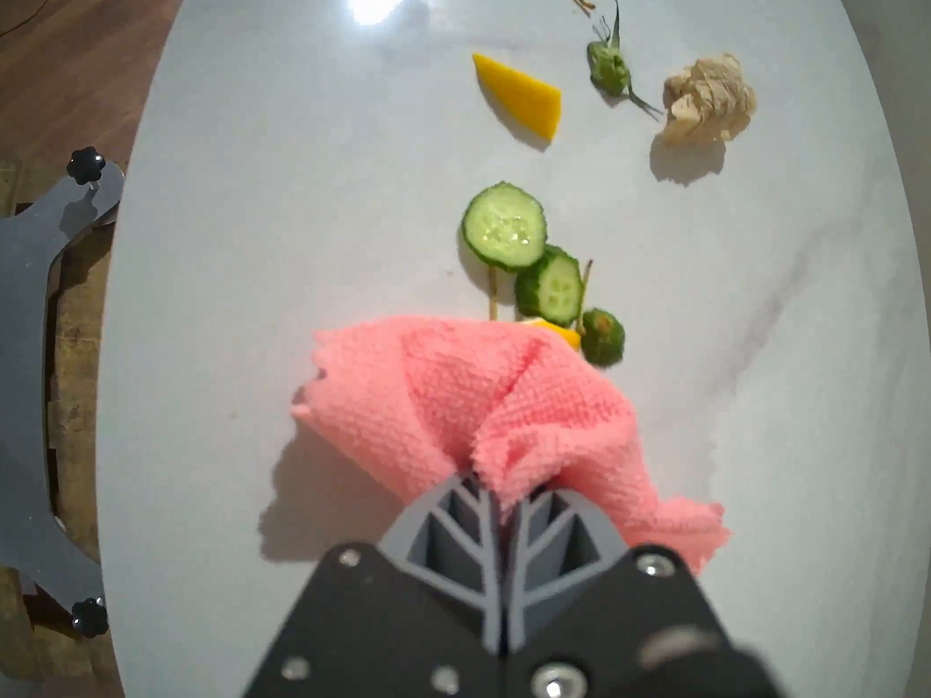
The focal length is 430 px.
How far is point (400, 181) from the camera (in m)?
0.122
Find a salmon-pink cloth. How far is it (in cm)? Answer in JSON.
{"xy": [419, 398], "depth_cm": 11.5}
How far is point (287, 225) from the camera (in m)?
0.104
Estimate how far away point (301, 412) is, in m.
0.102
